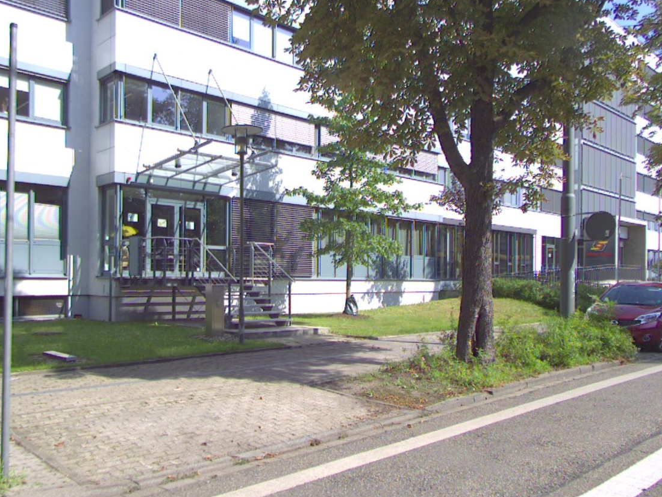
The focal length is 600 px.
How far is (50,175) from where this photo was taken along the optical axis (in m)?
16.5

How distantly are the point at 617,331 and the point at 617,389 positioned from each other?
4.31 m

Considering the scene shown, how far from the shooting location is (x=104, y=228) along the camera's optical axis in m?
17.0

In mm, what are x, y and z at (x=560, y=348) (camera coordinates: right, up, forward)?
(3832, -1645, 10718)

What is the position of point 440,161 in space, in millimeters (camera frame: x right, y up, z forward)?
(5429, 4256, 31844)

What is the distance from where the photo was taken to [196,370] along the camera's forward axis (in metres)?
8.91

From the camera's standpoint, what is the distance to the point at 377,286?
82.0ft

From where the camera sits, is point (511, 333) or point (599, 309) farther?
point (599, 309)

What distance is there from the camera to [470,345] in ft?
32.7

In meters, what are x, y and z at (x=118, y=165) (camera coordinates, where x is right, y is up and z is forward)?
(-5.97, 2.25, 16.30)

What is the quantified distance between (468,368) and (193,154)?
1172 cm

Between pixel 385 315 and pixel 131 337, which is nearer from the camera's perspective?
pixel 131 337

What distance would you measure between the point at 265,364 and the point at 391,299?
16.4m

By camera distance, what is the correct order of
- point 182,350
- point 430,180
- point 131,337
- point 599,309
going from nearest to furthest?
point 182,350, point 131,337, point 599,309, point 430,180

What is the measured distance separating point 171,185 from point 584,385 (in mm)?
12558

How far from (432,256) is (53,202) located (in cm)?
1667

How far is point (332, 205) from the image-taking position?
1914 centimetres

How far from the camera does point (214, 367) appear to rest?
9.36 meters

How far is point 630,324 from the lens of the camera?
1358 cm

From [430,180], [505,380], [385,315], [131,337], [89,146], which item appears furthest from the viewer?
[430,180]

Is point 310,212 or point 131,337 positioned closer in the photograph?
point 131,337

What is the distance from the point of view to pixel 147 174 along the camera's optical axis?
1694cm

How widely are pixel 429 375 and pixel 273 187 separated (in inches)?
503
